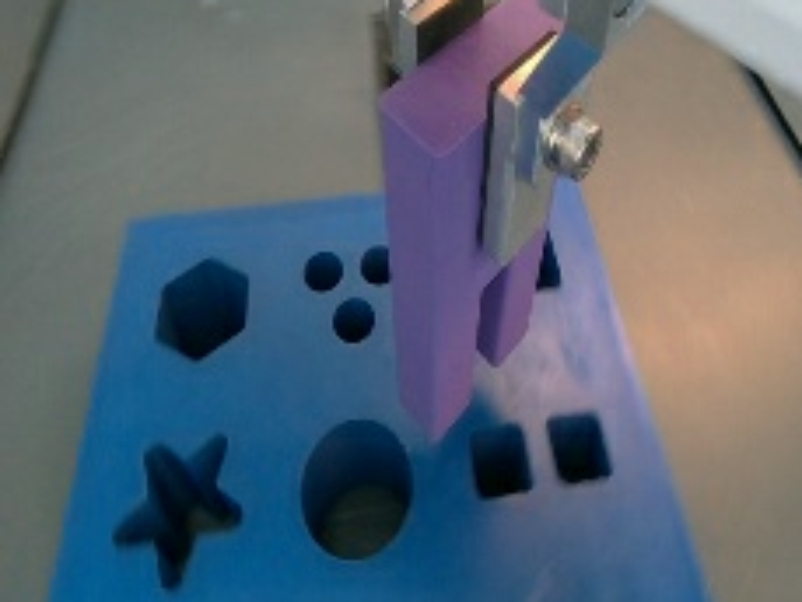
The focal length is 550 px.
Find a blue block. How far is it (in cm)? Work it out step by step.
Location: (246, 372)
Edges: (82, 465), (663, 465)
Apparent size = 663 - 82 = 581 px
Physical size ≈ 22.6 cm
Depth = focal length × physical size / apparent size = 550 × 22.6 / 581 = 21.4 cm
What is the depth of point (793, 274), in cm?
33.1
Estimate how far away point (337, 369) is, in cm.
23.2
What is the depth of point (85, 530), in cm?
19.7
